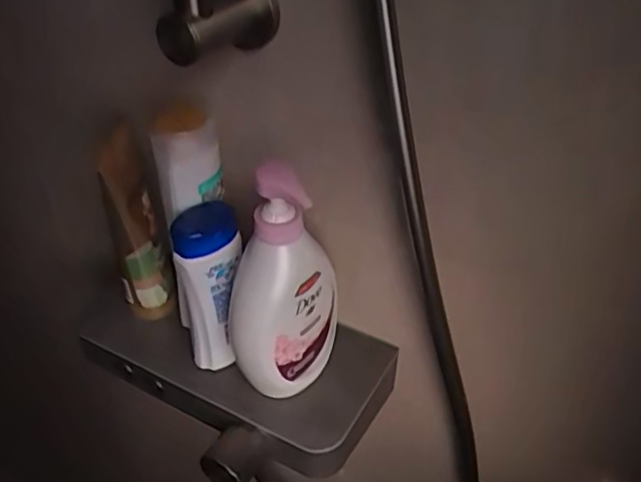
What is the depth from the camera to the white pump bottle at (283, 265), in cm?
50.1
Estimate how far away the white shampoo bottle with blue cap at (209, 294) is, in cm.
53.8
